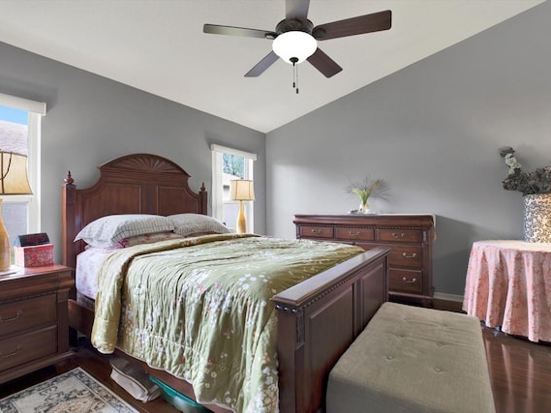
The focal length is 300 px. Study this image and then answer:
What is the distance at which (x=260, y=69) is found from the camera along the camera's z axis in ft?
8.21

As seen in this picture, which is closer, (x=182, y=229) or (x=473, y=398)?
(x=473, y=398)

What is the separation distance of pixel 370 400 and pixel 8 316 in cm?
216

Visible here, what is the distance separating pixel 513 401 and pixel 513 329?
102 centimetres

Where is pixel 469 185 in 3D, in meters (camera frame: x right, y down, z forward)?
(2.30, -0.25, 3.65)

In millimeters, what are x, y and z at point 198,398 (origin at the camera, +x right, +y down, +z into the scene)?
(-344, 846, 1306)

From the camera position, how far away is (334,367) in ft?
4.33

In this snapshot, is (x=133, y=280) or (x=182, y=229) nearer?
(x=133, y=280)

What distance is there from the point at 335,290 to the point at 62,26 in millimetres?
2734

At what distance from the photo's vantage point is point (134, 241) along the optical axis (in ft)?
8.19

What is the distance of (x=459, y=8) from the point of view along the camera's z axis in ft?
10.1

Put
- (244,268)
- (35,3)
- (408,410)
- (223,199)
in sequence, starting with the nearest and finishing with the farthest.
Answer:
(408,410) < (244,268) < (35,3) < (223,199)

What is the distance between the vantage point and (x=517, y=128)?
3419mm

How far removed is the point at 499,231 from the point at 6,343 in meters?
4.59

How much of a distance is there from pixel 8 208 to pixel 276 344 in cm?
260

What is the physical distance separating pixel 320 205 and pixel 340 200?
1.10ft

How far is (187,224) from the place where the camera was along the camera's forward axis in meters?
2.93

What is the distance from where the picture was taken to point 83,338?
2.57 meters

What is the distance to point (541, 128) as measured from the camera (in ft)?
10.9

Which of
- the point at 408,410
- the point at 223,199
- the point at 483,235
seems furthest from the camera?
the point at 223,199

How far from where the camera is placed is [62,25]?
2.22 m

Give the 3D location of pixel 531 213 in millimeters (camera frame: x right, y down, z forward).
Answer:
(2578, 69, 3125)

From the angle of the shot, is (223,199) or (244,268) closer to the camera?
(244,268)
